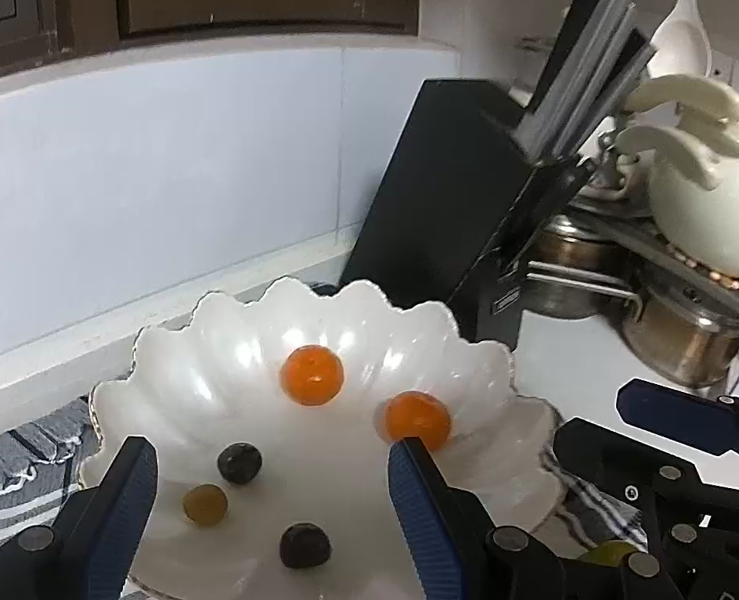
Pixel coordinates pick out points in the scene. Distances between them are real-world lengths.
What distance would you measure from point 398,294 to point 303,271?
98mm

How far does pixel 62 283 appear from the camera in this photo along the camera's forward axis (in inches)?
11.82

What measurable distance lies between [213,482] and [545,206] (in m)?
0.282

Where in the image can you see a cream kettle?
(717, 206)

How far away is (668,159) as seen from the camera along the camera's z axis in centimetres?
31.7

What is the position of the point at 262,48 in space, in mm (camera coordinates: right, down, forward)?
(-76, -202, 340)

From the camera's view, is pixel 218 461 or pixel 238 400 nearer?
pixel 218 461

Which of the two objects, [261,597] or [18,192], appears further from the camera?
[18,192]

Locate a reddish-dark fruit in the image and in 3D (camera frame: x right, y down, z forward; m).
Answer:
[304, 544], at (-0.031, 0.134, 0.238)

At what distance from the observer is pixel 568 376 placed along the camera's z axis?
42.9 centimetres

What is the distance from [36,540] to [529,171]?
0.999ft

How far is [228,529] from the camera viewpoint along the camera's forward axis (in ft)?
0.843

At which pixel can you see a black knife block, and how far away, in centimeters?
[466,214], 33.9 centimeters

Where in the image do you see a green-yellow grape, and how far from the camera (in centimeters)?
[206,504], 25.2 centimeters

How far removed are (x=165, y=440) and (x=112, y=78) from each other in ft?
0.815

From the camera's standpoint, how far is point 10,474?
0.256 m

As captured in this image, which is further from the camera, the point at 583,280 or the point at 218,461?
the point at 583,280

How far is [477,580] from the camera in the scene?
0.071 metres

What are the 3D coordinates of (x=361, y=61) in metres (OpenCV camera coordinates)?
(0.001, -0.220, 0.407)

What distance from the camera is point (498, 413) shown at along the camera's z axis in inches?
12.56

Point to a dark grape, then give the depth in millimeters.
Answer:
(239, 462), 279 millimeters

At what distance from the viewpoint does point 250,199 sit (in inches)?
15.57
